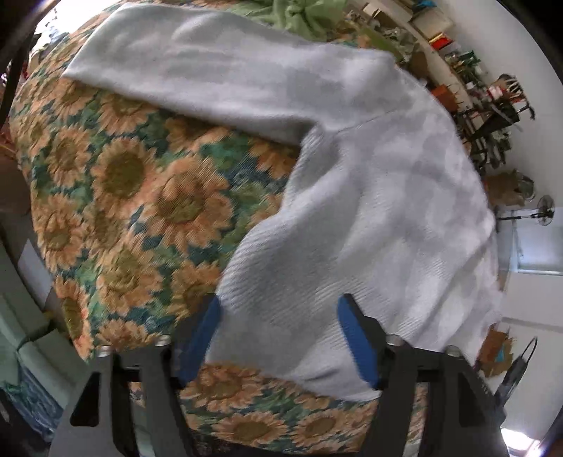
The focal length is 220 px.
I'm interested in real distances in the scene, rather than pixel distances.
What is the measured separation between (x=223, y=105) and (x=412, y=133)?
0.771 feet

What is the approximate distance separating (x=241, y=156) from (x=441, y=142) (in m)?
0.302

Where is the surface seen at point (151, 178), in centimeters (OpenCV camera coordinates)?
(-11.3, -5.5, 16.2)

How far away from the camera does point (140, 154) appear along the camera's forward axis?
15.9cm

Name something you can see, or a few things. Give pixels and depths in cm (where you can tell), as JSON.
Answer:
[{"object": "white sweater", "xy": [369, 218]}, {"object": "green cloth", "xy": [299, 13]}, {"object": "sunflower bedspread", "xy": [140, 196], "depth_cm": 15.9}, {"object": "bed stand cluttered shelves", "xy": [468, 70]}]

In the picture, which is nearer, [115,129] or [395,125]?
[115,129]

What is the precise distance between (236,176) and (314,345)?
6.51 inches

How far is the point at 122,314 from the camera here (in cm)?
15.0

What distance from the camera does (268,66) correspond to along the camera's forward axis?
176mm

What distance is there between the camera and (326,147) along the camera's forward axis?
0.596 feet

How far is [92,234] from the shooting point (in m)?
0.143

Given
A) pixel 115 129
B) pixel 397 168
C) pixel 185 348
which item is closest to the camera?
pixel 185 348

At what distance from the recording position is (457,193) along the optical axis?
24.3cm

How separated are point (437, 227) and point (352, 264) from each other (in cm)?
14.9

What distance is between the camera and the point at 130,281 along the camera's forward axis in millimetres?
154

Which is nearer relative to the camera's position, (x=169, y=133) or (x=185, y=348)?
(x=185, y=348)

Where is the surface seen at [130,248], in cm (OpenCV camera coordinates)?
(-12.8, 0.7, 15.5)

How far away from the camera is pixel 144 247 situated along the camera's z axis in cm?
15.9
